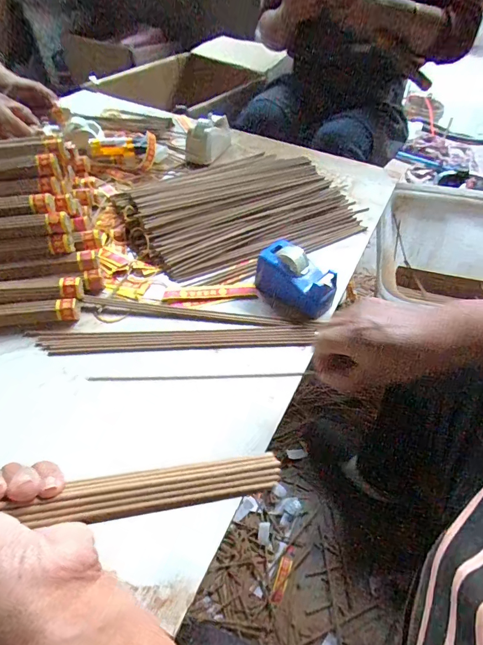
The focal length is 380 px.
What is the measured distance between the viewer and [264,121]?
103.9cm

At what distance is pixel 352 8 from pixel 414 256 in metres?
0.569

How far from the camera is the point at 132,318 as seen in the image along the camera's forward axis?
46.0 centimetres

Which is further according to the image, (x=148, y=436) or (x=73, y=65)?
(x=73, y=65)

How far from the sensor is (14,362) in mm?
416

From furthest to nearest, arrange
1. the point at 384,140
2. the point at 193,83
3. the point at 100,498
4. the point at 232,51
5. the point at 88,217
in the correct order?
1. the point at 232,51
2. the point at 193,83
3. the point at 384,140
4. the point at 88,217
5. the point at 100,498

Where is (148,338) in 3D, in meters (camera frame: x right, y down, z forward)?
(-0.107, 0.018, 0.443)

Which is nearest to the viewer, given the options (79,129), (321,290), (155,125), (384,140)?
(321,290)

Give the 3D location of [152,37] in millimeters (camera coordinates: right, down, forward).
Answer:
(-491, -1568, 2108)

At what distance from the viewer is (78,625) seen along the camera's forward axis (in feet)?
0.565

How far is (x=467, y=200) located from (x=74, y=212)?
0.880 metres

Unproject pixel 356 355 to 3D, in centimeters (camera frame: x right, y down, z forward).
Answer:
(9.4, 2.7, 31.3)

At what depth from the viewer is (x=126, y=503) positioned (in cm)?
22.2

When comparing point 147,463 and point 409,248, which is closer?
point 147,463

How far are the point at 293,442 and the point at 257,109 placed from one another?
85.0 cm

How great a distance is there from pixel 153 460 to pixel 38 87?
699 millimetres

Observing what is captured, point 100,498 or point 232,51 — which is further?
point 232,51

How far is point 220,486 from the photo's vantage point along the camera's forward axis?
0.819ft

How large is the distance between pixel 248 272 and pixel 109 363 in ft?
0.711

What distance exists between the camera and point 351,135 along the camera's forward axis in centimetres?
92.9

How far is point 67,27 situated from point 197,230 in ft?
6.398

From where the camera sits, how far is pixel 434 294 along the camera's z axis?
37.85 inches

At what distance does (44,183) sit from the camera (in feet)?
1.586
